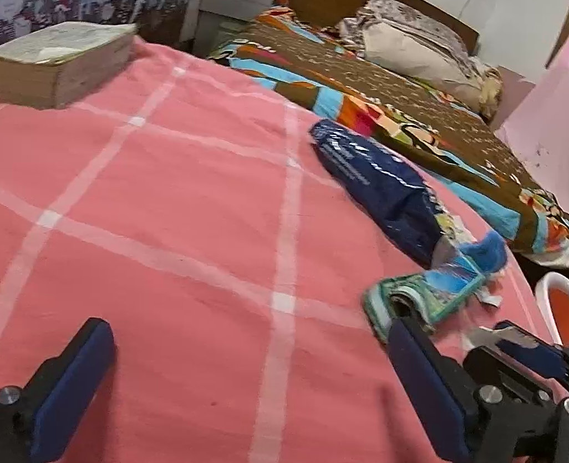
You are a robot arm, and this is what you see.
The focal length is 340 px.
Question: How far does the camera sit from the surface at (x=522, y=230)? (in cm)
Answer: 62.2 cm

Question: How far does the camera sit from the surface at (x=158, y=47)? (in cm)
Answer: 28.0 cm

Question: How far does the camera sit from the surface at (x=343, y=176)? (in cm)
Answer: 22.0 cm

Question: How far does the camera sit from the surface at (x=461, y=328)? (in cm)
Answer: 16.3 cm

